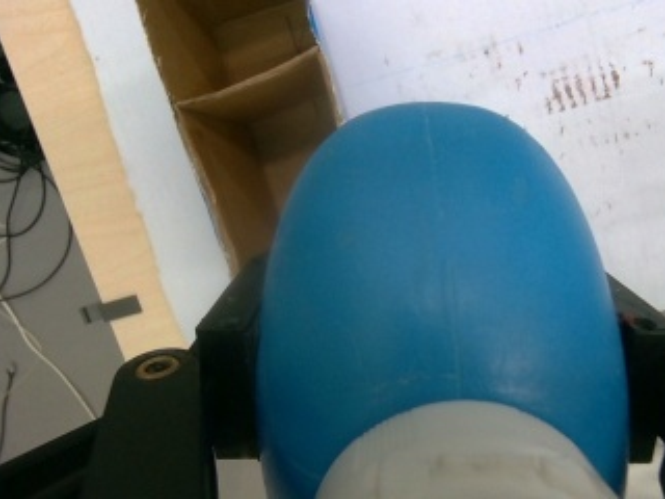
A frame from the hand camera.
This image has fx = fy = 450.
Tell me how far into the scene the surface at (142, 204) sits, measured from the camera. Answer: Approximately 48.5 centimeters.
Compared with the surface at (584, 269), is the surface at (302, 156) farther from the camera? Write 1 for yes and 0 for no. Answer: 1
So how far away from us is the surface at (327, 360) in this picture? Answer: Approximately 6.7 centimeters.
